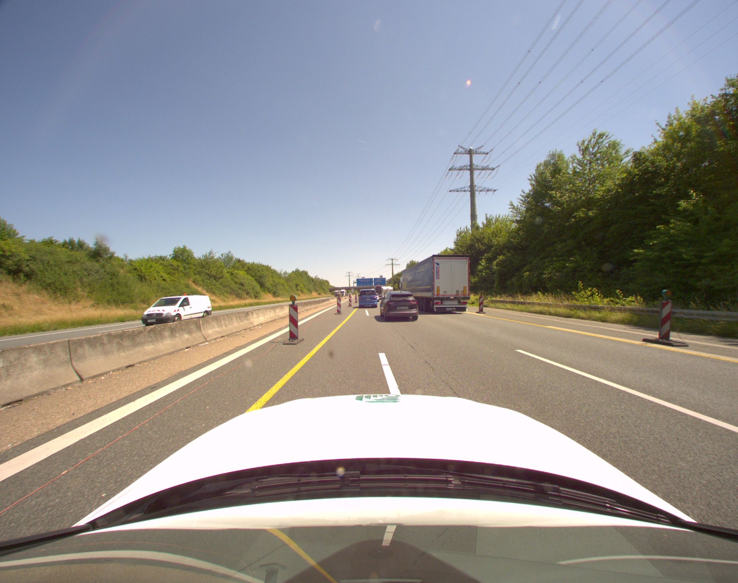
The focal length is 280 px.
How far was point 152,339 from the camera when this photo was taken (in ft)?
22.8

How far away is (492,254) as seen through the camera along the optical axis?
3695cm

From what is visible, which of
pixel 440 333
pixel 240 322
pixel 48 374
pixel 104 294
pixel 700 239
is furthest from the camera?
pixel 104 294

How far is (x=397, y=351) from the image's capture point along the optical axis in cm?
711

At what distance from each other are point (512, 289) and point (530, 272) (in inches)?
131

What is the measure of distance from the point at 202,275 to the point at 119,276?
23.0 m

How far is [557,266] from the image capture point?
23026 mm

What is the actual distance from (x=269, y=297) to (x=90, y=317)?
56494 millimetres

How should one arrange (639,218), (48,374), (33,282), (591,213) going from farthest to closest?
(33,282) → (591,213) → (639,218) → (48,374)

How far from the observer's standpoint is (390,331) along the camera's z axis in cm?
1065

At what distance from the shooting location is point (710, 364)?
5414 mm

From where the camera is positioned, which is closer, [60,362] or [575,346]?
[60,362]

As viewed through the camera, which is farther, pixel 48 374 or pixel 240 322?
pixel 240 322

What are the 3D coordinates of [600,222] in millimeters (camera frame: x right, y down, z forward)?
(16688, -4896, 20372)

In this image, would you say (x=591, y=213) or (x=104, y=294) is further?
(x=104, y=294)

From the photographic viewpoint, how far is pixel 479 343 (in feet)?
26.1

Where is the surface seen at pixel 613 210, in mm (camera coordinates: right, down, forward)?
(16116, -5295, 18604)

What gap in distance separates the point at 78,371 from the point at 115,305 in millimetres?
32982

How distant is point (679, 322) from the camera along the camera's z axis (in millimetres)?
10159

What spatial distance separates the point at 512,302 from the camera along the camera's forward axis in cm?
2277

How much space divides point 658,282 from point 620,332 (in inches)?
327

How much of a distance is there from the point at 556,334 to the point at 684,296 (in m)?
9.52

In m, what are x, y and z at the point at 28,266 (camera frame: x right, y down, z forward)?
(-32.02, -2.10, 25.58)
